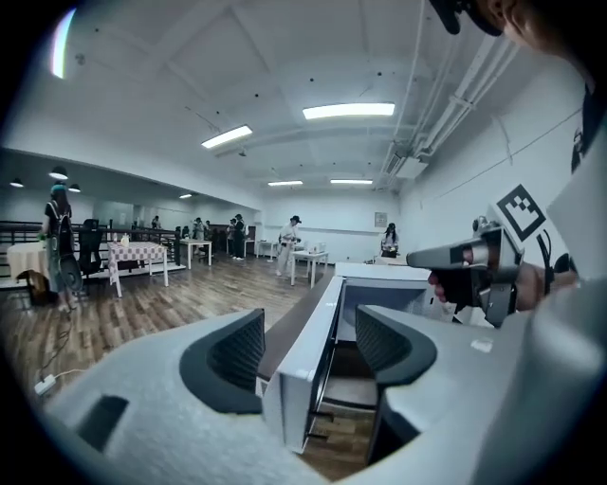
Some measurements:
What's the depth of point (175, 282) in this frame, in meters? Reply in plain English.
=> It's 2.18 m away.
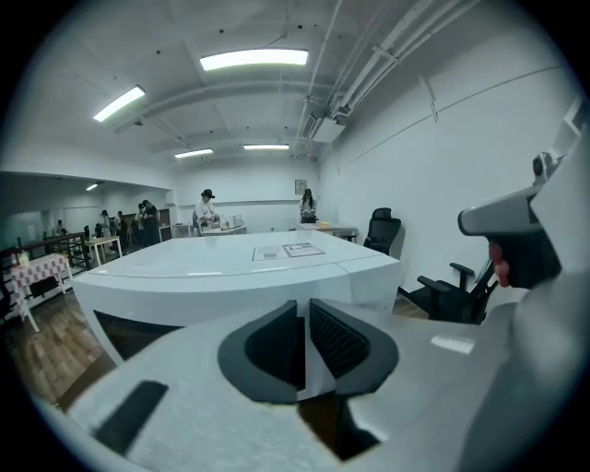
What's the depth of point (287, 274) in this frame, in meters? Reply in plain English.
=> It's 0.12 m away.
